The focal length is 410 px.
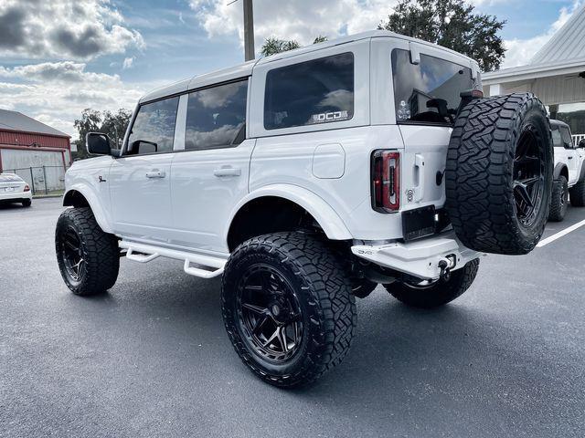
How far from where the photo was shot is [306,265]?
227 cm

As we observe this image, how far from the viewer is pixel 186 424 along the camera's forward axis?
216 centimetres

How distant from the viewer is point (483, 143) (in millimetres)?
2148

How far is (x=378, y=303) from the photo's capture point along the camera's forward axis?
3.91 m

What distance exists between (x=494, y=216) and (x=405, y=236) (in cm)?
47

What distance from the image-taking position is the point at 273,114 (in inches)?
106

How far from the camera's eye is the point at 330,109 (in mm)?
2387

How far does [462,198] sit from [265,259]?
116 cm

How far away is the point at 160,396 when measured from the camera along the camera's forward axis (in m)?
2.43

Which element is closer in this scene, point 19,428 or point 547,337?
point 19,428

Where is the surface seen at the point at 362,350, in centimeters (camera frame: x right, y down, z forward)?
(51, 97, 297)

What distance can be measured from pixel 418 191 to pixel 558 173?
736cm

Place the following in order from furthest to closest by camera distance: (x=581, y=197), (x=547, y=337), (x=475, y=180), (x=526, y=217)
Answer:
(x=581, y=197) → (x=547, y=337) → (x=526, y=217) → (x=475, y=180)

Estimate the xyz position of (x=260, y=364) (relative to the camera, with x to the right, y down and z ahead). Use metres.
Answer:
(-0.20, 0.91, 2.53)

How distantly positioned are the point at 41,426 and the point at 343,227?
1943 mm

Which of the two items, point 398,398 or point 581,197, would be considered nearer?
point 398,398

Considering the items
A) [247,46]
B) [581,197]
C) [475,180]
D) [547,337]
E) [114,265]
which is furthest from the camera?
[581,197]

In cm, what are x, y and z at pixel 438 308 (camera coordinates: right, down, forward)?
(133, 82, 371)

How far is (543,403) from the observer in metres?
2.28

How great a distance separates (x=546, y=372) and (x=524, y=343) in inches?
16.7

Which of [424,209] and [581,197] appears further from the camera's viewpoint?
[581,197]

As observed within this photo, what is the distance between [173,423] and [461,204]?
1.95 meters

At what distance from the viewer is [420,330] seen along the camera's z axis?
3279 mm
